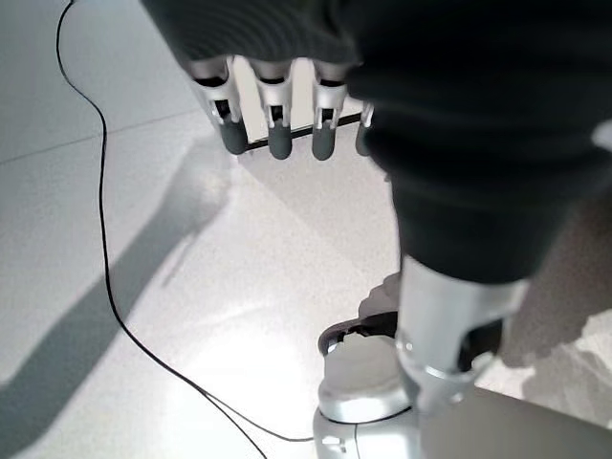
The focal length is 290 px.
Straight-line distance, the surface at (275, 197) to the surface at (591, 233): 61.2 cm.
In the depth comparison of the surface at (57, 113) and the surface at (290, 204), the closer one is the surface at (290, 204).
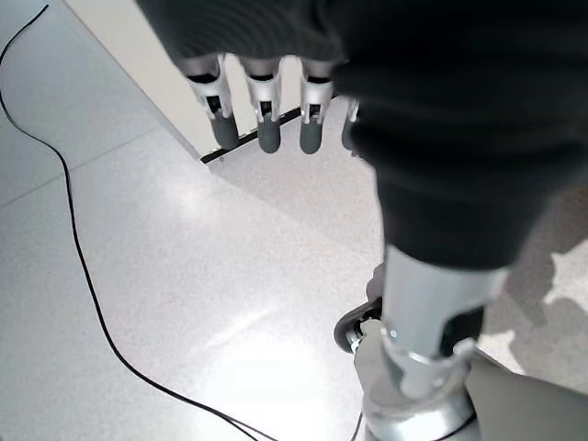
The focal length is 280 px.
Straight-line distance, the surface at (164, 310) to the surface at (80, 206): 34.0 cm.
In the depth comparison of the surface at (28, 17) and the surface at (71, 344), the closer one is the surface at (71, 344).
